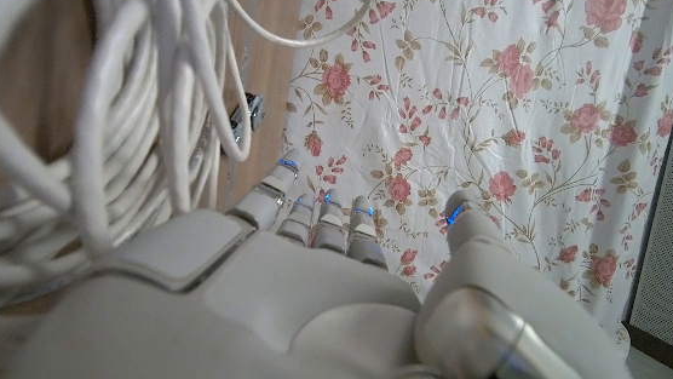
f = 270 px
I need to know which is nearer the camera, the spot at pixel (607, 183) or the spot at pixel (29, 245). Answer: The spot at pixel (29, 245).
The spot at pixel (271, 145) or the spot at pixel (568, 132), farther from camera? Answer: The spot at pixel (568, 132).
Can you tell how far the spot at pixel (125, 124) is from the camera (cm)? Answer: 11.1 cm.
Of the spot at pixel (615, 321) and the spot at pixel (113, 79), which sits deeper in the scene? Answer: The spot at pixel (615, 321).
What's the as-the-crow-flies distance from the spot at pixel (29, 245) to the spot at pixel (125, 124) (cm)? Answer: 4.9 cm.
